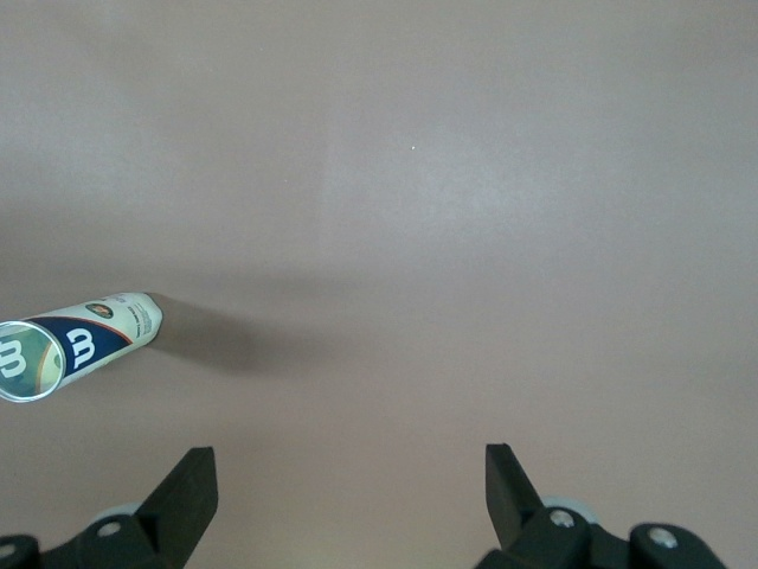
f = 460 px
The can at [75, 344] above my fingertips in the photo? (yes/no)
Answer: Yes.
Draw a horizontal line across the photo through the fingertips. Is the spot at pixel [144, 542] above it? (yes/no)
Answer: No.
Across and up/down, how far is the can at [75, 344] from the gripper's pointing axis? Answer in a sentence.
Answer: The gripper should go 28 cm to the left and 3 cm down.
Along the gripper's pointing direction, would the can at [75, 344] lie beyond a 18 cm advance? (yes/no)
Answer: Yes.
